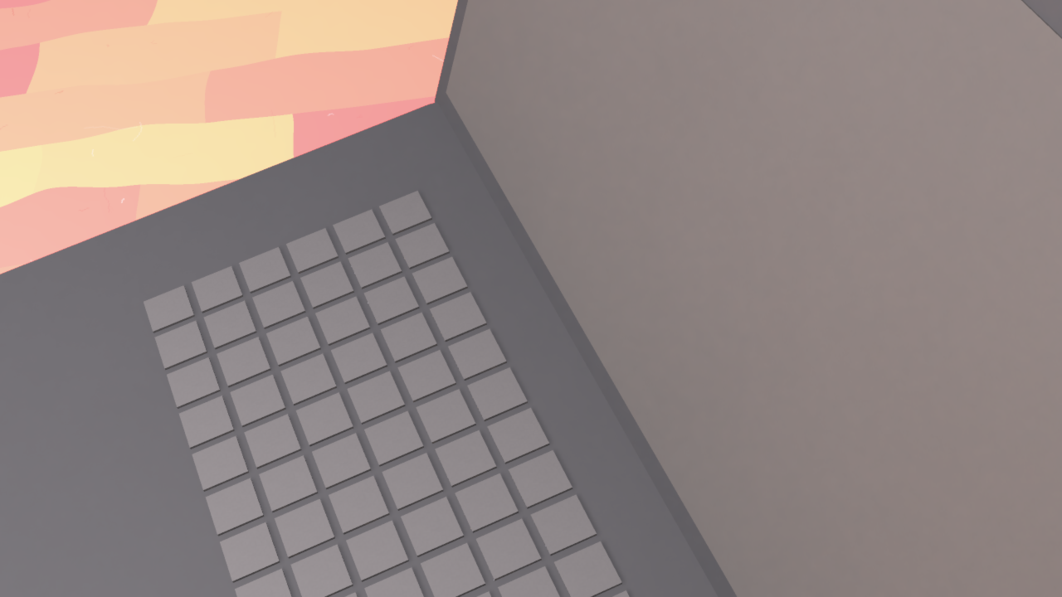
Is the spot at (678, 541) nearer the camera than the spot at (528, 282), or is it the reverse?
spot at (678, 541)
Is the spot at (703, 581) nearer the camera than the spot at (975, 484), or is it the reverse?
spot at (975, 484)
What is the distance between the camera and the spot at (639, 461) (meters)? Number only.
0.477
